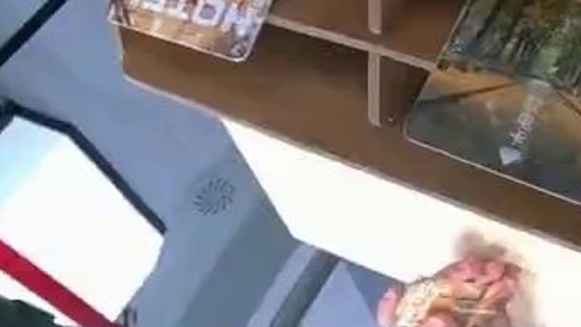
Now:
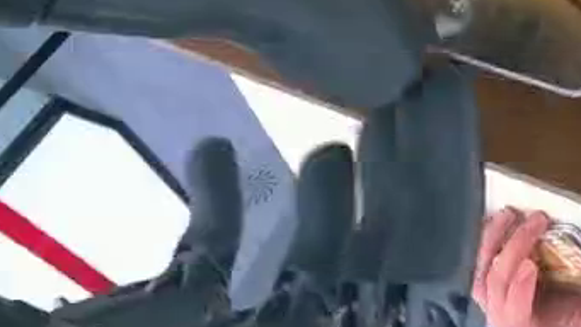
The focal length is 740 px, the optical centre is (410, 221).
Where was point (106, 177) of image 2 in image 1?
[58, 182]
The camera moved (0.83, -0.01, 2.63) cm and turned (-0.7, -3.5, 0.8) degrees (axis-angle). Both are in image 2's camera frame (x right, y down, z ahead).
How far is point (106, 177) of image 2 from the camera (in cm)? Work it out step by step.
Match in image 1: (58, 182)
Lens distortion: small
With the camera's turn undone = (58, 182) rotated by (0.7, 3.5, -0.8) degrees = (111, 179)
Shift in x = 111 - 106 = 5 px, too small to triangulate
Estimated depth ≈ 288.0 cm
